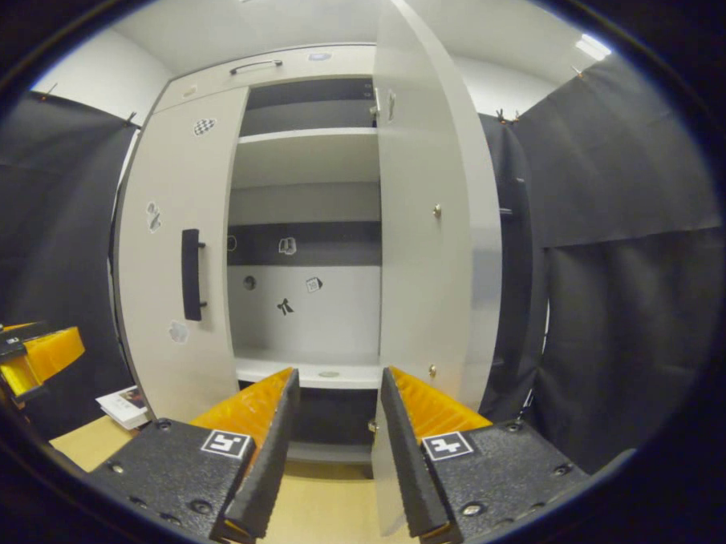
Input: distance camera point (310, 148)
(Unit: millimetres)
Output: 394 mm
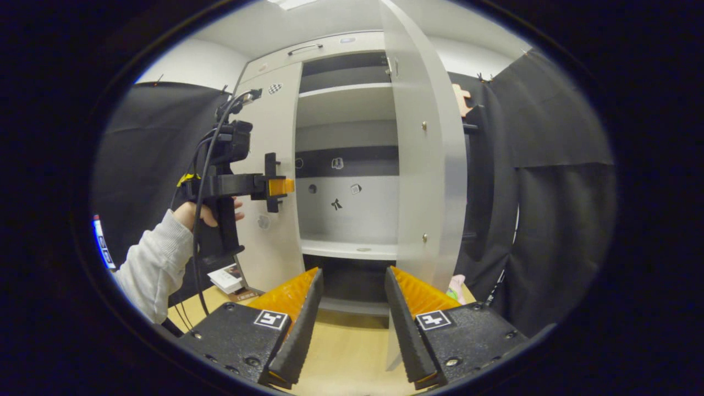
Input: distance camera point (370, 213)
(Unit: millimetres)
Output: 621 mm
